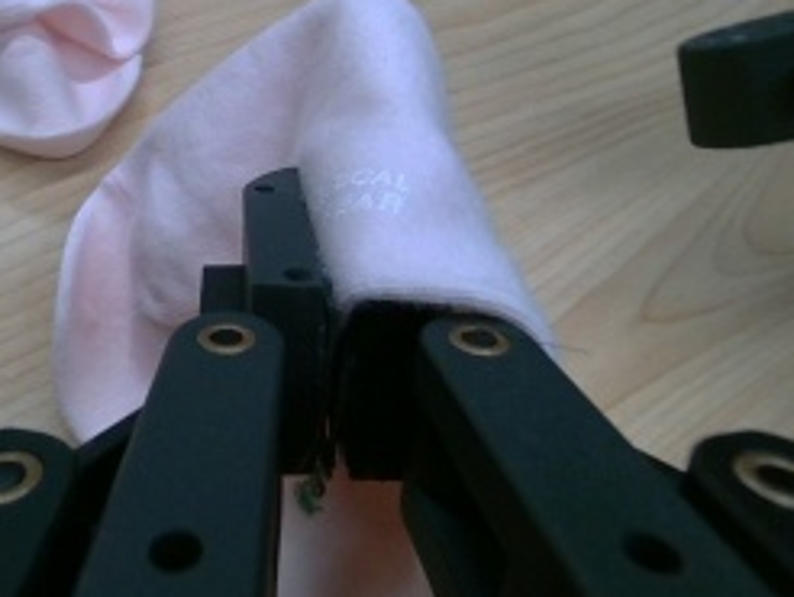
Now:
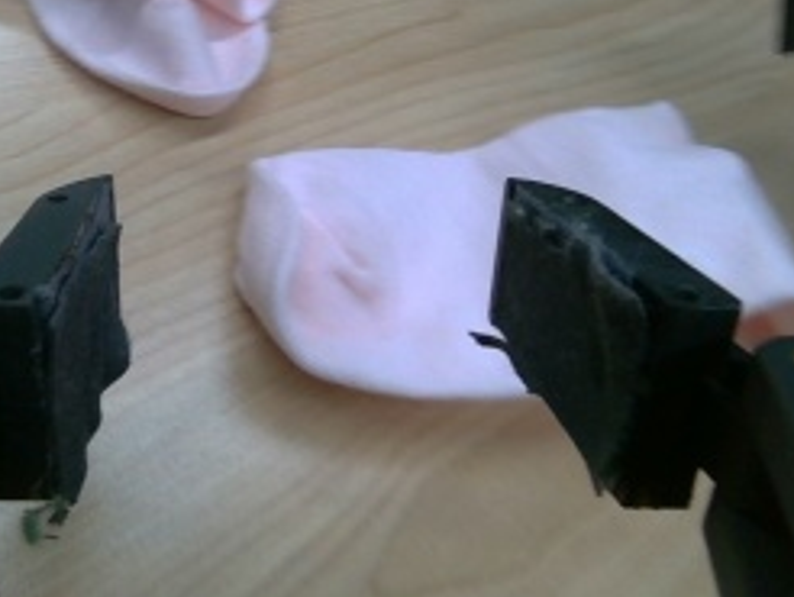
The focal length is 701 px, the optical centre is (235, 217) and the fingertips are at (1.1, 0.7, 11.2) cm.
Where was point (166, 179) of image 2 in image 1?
[16, 223]
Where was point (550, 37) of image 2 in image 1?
[466, 34]
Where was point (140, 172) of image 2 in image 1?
out of view
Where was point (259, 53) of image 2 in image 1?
[127, 88]
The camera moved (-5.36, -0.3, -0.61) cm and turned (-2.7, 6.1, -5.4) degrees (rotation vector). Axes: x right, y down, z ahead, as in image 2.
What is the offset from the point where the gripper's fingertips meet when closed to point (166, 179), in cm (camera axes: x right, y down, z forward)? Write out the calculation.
Same point in image 1: (16, 223)
Lens distortion: small
With the camera's turn undone = (16, 223) rotated by (2.7, -6.1, 5.4) degrees = (-67, 164)
Parallax in x = -67 - 166 = -233 px
Pixels from centre = -67 - 235 = -302 px
Depth = (focal length * move right - pixels from centre * move ahead) / parallax = (701 * (-5.36) - (-302) * (-0.61)) / (-233) = (-3757.36 - 184.22) / (-233) = -3941.58 / (-233) = 16.9 cm
Right of the camera = (x - centre x) * depth / focal length = (166 - 235) * 16.9 / 701 = -1.7 cm
Down from the camera = (y - centre y) * depth / focal length = (179 - 217) * 16.9 / 701 = -0.9 cm
Offset = (right, down, depth) - fingertips = (-1.7, -0.9, 16.9) - (1.1, 0.7, 11.2) = (-2.8, -1.6, 5.7) cm
Is that point where the fingertips would close? no
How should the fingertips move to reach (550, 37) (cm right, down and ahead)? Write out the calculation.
Same point in image 1: (466, 34)
Lens distortion: small
With the camera's turn undone = (466, 34) rotated by (2.7, -6.1, 5.4) degrees = (405, 23)
Parallax in x = 405 - 550 = -145 px
Pixels from centre = 405 - 235 = 170 px
Depth = (focal length * move right - pixels from centre * move ahead) / parallax = (701 * (-5.36) - 170 * (-0.61)) / (-145) = (-3757.36 - (-103.7)) / (-145) = -3653.66 / (-145) = 25.2 cm
Right of the camera: about 11.4 cm
Down from the camera: about -6.6 cm
Offset = (right, down, depth) - fingertips = (11.4, -6.6, 25.2) - (1.1, 0.7, 11.2) = (10.3, -7.3, 14.0) cm
Is that point where the fingertips would close? no
